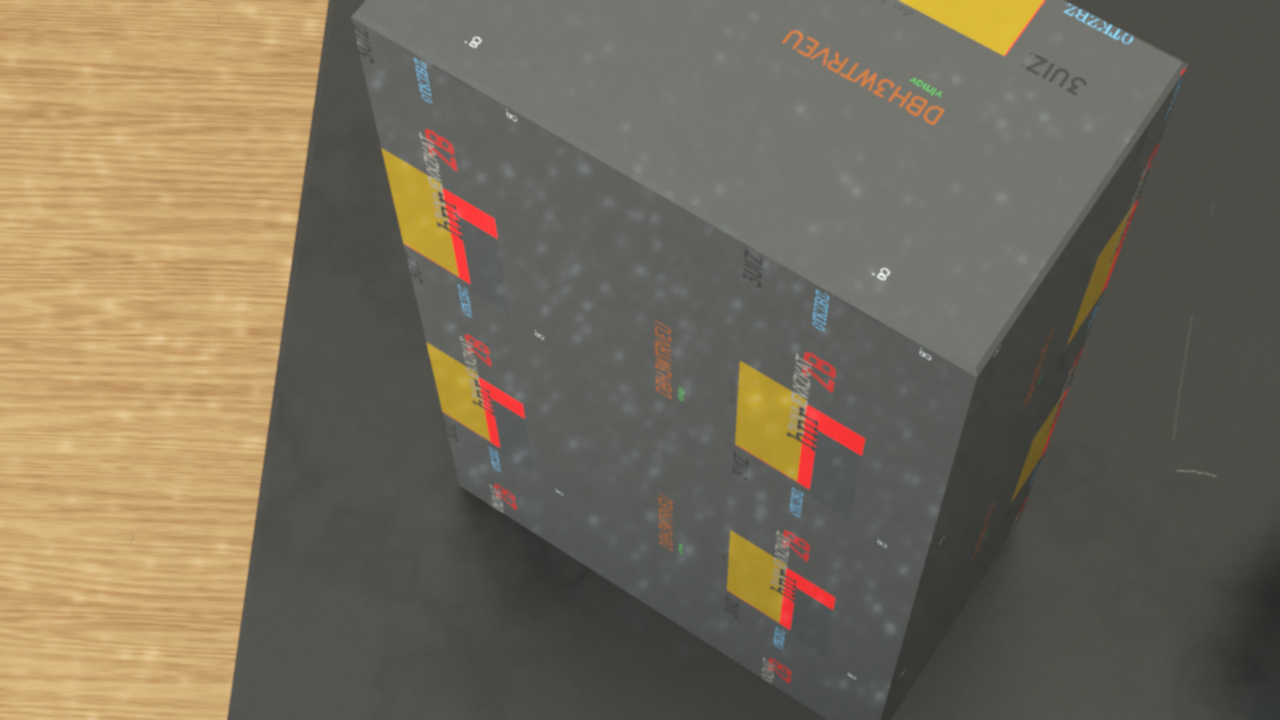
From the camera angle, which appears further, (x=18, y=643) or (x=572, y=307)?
(x=18, y=643)

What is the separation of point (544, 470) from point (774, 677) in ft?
0.215

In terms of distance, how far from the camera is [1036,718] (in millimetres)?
440

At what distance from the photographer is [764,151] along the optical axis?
29.9cm

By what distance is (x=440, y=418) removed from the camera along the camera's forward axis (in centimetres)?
47.3

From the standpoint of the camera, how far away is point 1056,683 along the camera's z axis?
0.444 meters

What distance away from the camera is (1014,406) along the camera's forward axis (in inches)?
13.34

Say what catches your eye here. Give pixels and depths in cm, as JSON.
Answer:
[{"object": "box", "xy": [764, 290], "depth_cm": 30.1}]

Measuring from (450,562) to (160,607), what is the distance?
912 mm

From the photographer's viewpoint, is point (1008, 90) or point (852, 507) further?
point (852, 507)

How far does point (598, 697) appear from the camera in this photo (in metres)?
0.444

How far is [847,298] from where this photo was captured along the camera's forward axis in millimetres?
289

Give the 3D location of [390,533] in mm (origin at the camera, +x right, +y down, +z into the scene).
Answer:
(-53, 37, 461)

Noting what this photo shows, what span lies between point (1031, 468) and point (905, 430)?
0.384ft

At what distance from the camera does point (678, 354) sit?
0.337m

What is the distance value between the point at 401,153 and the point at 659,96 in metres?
0.055

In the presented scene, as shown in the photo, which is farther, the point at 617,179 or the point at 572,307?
the point at 572,307

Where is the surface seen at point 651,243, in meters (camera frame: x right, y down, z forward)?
(0.002, -0.017, 0.311)
